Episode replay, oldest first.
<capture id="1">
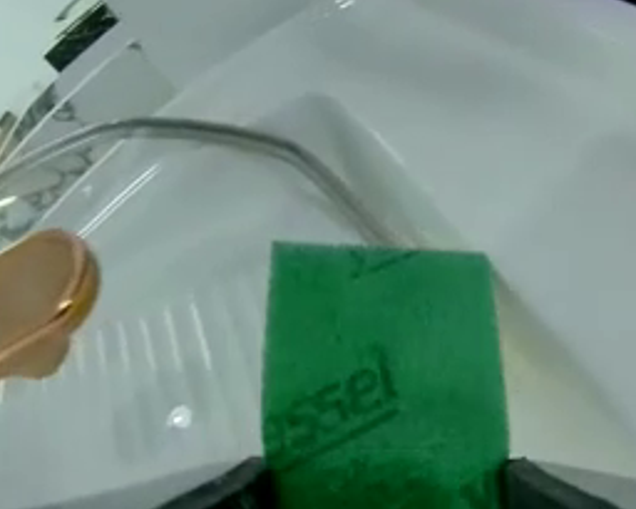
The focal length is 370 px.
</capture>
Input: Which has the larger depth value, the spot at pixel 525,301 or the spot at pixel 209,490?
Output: the spot at pixel 525,301
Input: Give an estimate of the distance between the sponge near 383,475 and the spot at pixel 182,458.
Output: 14.1 cm
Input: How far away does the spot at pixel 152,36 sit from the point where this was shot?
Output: 25.2 cm
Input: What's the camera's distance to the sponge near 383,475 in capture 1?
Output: 8.2 cm
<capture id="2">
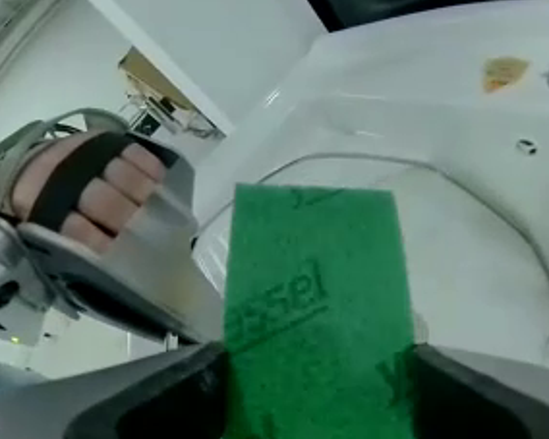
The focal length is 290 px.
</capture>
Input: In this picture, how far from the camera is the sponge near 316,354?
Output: 9.1 cm
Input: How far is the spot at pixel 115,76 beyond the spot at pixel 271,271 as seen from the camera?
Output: 251.9 cm
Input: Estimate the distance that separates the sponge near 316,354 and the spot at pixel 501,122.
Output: 20.4 cm
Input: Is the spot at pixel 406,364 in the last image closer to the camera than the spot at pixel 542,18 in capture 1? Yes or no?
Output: yes
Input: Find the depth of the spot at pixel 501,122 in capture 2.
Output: 16.7 cm
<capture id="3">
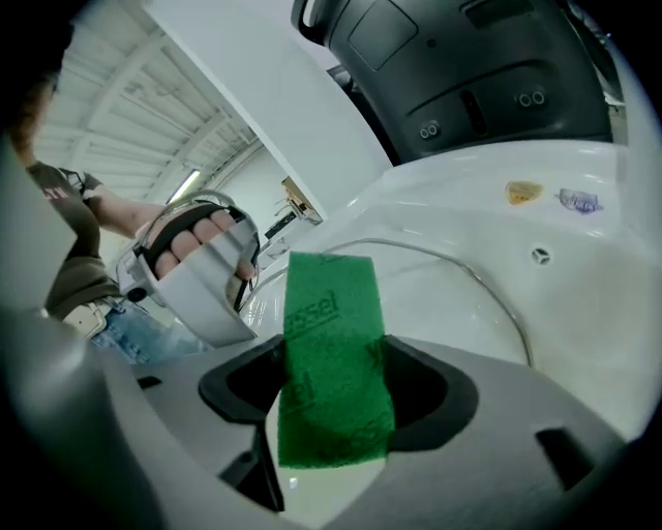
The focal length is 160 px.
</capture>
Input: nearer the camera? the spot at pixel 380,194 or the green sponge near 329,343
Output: the green sponge near 329,343
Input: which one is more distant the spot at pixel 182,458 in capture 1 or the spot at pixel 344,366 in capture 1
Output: the spot at pixel 182,458 in capture 1
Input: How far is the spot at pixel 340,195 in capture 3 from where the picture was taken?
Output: 39.0 cm
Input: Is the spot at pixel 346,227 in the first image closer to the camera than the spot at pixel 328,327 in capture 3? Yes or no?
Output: no
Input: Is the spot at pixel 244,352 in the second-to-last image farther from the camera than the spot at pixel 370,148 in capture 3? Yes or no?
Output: no
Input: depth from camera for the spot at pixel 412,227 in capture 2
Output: 26.1 cm
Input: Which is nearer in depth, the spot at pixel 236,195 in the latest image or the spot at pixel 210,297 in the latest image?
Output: the spot at pixel 210,297 in the latest image
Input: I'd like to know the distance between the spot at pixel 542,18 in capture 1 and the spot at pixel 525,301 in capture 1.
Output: 13.0 cm
